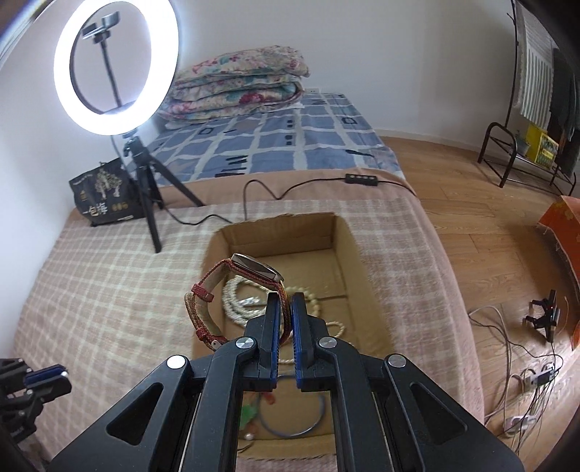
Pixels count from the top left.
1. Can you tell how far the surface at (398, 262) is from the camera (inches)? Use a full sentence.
The surface at (398, 262) appears at a camera distance of 11.2 in.
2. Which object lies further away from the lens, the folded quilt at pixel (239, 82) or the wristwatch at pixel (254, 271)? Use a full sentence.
Seen from the camera, of the folded quilt at pixel (239, 82) and the wristwatch at pixel (254, 271) the further one is the folded quilt.
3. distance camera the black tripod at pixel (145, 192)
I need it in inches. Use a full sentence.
The black tripod at pixel (145, 192) lies at roughly 12.5 in from the camera.
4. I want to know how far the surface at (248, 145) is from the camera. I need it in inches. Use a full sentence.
The estimated depth of the surface at (248, 145) from the camera is 25.3 in.
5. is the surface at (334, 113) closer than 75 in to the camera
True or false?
True
